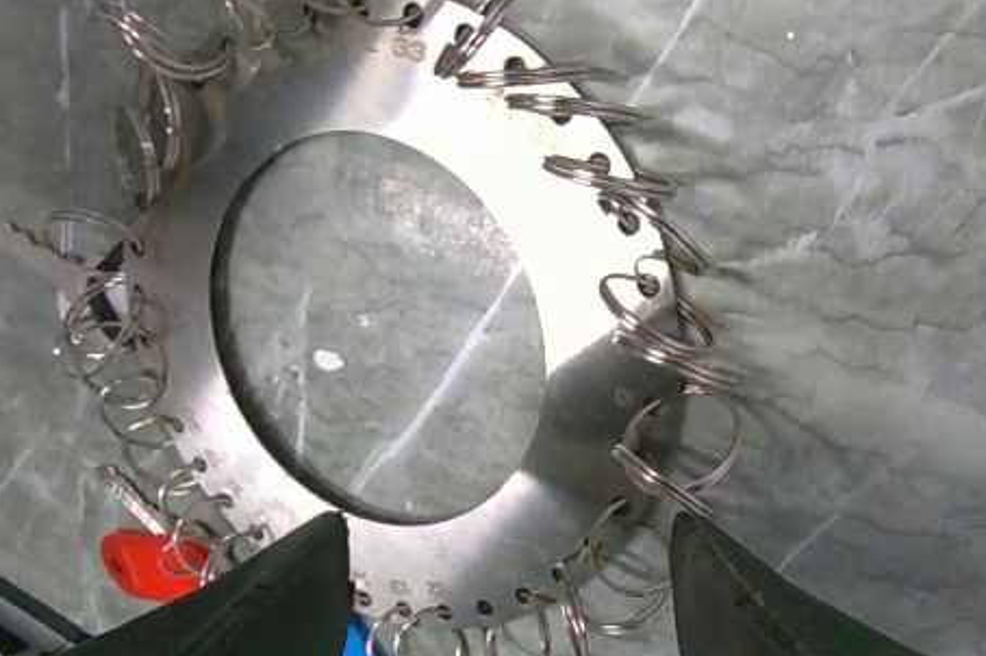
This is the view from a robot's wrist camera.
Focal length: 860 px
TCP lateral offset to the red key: left 11.0 centimetres
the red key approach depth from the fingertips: 4.6 centimetres
